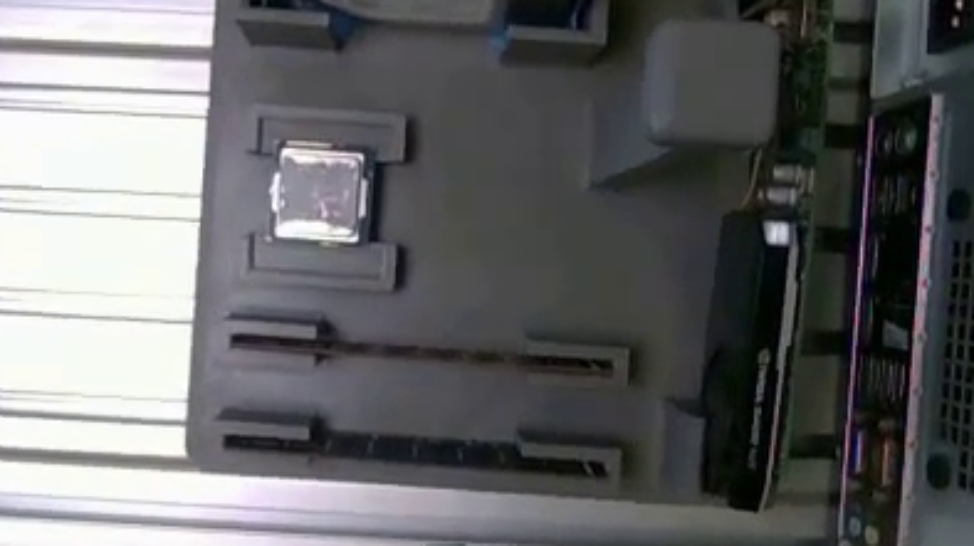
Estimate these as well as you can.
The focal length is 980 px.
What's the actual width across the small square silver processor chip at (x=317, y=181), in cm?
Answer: 4 cm
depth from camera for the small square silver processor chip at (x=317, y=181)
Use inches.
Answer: 14 in
